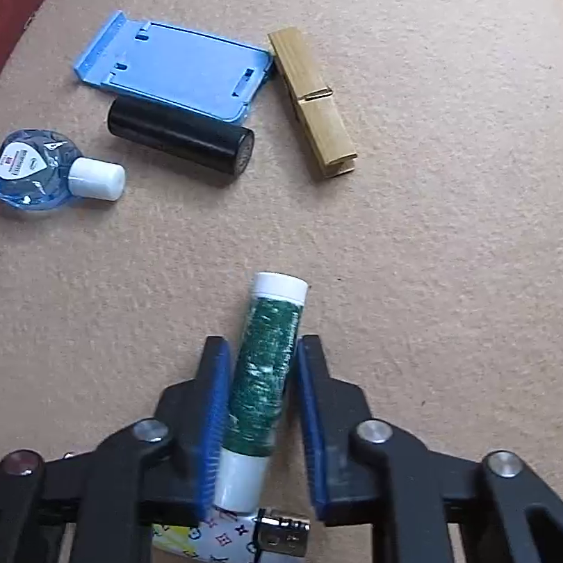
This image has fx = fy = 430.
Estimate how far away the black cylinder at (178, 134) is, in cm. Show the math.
Physical span ≈ 1.6 cm
Edge pixels: (171, 154), (188, 111)
Span in pixels = √((188 − 171)² + (154 − 111)²) = 46 px
Distance = focal length × physical span / span in pixels = 430 × 1.6 / 46 = 15.0 cm
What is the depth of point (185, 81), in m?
0.153
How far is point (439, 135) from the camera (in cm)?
14.2
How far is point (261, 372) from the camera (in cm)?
11.2
